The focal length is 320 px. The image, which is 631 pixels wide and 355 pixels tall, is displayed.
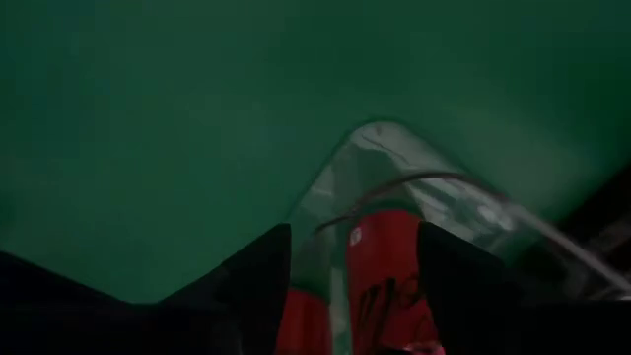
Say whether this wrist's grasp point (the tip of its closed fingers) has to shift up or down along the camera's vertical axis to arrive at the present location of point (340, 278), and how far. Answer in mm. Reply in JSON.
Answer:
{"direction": "down", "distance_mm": 69}

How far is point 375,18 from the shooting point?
0.596 ft

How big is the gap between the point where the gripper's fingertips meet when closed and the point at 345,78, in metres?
0.120

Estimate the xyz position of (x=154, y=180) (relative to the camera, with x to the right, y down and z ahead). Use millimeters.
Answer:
(-125, 2, 243)

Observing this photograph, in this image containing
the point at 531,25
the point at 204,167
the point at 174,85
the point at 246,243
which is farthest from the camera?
the point at 246,243

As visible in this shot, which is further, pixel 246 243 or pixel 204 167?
pixel 246 243

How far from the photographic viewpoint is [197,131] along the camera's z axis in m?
0.222

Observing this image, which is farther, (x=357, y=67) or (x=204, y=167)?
(x=204, y=167)

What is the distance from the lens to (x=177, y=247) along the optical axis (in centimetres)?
27.3

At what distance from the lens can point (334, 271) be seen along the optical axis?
27.6 centimetres

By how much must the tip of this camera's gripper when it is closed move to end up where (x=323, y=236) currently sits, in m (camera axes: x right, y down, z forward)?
(-0.006, 0.028, 0.149)

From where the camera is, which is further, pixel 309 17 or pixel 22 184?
pixel 22 184

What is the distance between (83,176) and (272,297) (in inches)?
9.40

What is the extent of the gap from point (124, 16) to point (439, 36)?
0.608 ft

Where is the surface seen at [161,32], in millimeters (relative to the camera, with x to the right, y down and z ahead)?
(-95, -88, 192)

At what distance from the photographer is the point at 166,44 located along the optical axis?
195 millimetres

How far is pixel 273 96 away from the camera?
207 mm

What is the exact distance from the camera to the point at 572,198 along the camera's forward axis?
229mm

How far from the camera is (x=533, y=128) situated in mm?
207

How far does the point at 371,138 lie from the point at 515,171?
4.09 inches

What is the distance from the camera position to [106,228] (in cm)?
26.9

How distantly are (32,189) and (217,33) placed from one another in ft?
0.670

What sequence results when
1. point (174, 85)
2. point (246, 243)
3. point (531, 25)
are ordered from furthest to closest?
point (246, 243) > point (174, 85) > point (531, 25)

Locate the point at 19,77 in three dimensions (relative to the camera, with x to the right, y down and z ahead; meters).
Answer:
(-0.198, -0.067, 0.210)

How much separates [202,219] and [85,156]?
0.316ft

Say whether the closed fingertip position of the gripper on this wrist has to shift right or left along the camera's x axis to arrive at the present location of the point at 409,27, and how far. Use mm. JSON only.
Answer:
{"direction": "right", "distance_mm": 41}

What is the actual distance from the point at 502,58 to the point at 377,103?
7.6cm
